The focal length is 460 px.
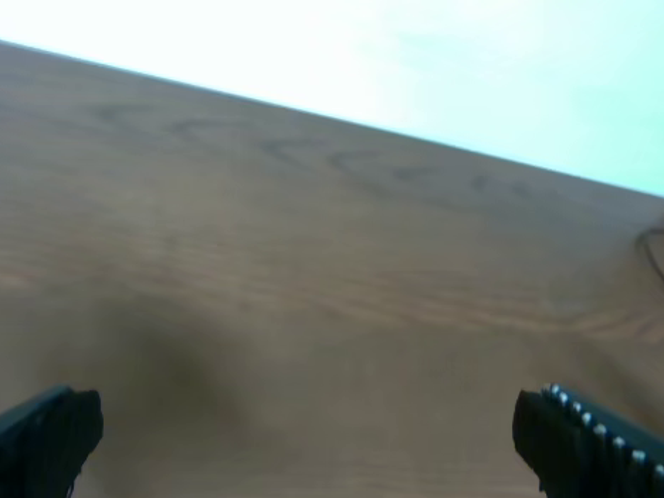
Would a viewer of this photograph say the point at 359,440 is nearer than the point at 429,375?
Yes

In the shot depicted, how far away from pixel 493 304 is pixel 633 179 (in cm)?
57.0

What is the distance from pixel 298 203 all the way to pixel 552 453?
46.5 cm

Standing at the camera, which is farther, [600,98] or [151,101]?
[600,98]

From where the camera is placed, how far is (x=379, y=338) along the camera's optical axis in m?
0.457

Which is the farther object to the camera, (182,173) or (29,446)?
(182,173)

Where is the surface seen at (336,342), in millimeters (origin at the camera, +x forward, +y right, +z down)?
(435, 4, 88)

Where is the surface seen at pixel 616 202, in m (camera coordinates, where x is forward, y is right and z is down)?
(0.855, 0.515, -0.085)

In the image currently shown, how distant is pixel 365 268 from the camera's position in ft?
1.676

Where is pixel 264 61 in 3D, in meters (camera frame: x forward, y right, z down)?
(0.607, -0.090, -0.248)

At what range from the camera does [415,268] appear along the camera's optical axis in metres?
0.541

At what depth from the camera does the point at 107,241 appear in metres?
0.411

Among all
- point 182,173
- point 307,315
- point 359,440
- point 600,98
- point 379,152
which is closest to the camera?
point 359,440

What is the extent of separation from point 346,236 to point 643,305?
45.4cm

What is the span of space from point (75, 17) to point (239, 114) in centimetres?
21.7

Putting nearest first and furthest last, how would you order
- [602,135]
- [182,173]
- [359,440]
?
1. [359,440]
2. [182,173]
3. [602,135]

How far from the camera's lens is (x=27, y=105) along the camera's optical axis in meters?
0.478

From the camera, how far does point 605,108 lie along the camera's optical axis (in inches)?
30.21

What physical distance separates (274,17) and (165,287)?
367 mm

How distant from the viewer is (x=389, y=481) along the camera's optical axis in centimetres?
36.9

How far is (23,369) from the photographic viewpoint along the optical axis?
31.8 cm

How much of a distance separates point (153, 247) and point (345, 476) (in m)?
0.261

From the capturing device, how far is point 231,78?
617 mm
